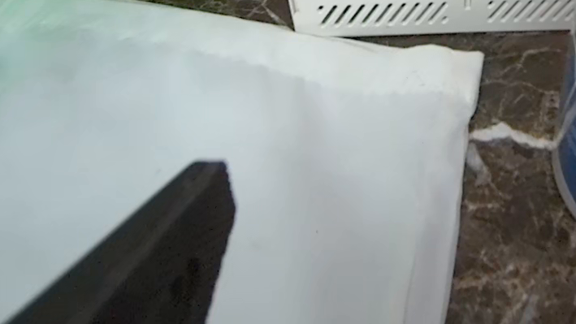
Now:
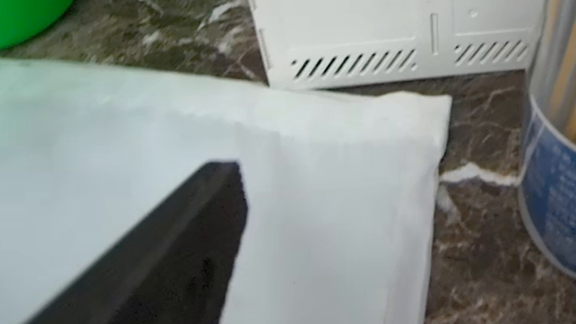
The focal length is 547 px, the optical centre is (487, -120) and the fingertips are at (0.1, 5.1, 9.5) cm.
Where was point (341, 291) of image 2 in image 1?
[364, 246]
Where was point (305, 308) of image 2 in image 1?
[327, 259]
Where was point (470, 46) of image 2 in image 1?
[505, 2]
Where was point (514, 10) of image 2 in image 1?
out of view
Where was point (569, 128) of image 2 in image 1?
out of view
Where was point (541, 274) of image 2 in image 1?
out of view
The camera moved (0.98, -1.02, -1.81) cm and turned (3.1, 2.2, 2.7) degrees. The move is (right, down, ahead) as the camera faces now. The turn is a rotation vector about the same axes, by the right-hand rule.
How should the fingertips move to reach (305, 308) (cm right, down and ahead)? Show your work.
Match in image 1: (327, 259)
Lens distortion: small, but non-square pixels can throw off triangulation
Estimated depth ≈ 19.8 cm
Right of the camera ≈ -6.6 cm
Down from the camera ≈ 14.5 cm
Offset = (right, down, depth) − fingertips = (-6.6, 14.5, 19.8) − (0.1, 5.1, 9.5) = (-6.7, 9.4, 10.3) cm
Would the fingertips close on that exact spot? no
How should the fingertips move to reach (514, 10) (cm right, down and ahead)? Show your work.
Match in image 1: out of view, so can't triangulate
Estimated depth ≈ 27.6 cm
Right of the camera ≈ 1.4 cm
Down from the camera ≈ 6.1 cm
Offset = (right, down, depth) − fingertips = (1.4, 6.1, 27.6) − (0.1, 5.1, 9.5) = (1.3, 1.0, 18.1) cm
Would the fingertips close on that exact spot? no
